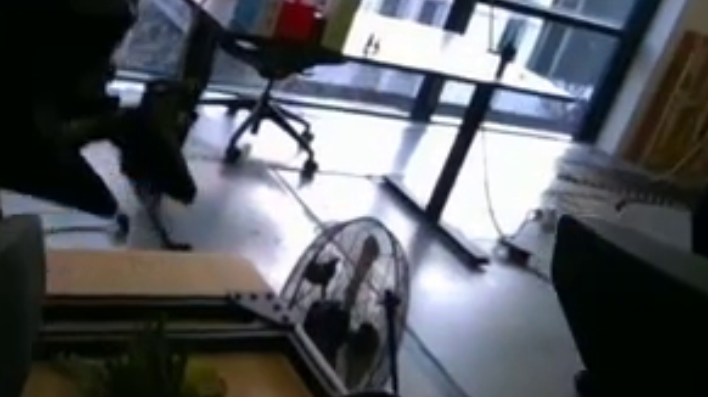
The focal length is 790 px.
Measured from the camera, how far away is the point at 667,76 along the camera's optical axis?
5.50 meters

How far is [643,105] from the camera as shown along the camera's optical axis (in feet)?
18.29

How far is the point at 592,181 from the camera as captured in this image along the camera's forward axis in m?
5.22

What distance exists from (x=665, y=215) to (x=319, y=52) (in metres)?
3.13

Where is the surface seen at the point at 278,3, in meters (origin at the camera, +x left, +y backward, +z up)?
(0.236, -2.411, 0.607)

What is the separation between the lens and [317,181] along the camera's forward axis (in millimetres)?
3659

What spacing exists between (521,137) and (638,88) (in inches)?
33.81

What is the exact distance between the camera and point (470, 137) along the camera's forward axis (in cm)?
349.5

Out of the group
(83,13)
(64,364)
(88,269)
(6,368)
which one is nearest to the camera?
(6,368)

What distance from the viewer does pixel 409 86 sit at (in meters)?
4.87

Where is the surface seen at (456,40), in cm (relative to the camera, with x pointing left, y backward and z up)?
(-44.4, -354.1, 70.6)

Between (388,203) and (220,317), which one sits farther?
(388,203)

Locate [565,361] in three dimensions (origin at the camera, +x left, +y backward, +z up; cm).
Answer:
(-72.4, -297.8, -55.9)

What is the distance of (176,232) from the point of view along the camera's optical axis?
2783 mm

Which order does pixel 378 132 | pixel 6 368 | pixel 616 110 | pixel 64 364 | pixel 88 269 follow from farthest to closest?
1. pixel 616 110
2. pixel 378 132
3. pixel 88 269
4. pixel 64 364
5. pixel 6 368

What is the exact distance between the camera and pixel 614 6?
17.624ft

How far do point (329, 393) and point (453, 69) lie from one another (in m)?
2.20

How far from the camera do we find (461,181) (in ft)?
14.13

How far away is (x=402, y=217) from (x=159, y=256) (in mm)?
2744

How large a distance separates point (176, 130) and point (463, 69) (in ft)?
8.33

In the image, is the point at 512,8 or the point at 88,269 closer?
the point at 88,269

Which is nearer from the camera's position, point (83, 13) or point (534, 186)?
point (83, 13)

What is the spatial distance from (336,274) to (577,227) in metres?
1.97
